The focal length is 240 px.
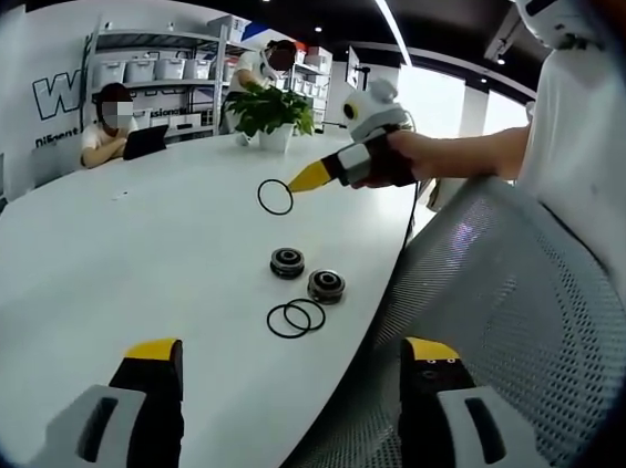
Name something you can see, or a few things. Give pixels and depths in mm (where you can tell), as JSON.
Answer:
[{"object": "mesh chair", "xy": [503, 299]}, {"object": "held ring", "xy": [276, 197]}, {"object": "potted plant", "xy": [272, 111], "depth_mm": 817}]

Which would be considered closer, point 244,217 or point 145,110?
point 244,217

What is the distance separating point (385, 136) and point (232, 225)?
0.27 metres

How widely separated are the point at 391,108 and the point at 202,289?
31.4 cm

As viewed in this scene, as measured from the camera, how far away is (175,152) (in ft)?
2.73

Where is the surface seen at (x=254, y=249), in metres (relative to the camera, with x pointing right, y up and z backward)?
(-0.084, -0.022, -0.326)

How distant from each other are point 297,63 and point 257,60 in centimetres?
255.9

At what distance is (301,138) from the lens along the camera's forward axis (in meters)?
1.40

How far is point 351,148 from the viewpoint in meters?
0.24

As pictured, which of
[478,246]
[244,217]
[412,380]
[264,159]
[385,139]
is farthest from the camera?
[264,159]

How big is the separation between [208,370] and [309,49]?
5.65 m

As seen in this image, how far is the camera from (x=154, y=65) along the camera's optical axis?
139.7 cm

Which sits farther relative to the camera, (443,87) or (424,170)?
(443,87)

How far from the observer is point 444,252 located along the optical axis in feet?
0.90

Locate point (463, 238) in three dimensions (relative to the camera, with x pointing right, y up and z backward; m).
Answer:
(0.191, -0.005, -0.252)

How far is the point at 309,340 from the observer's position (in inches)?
8.29

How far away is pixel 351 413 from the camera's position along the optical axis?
0.15 m

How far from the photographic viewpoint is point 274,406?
5.76 inches
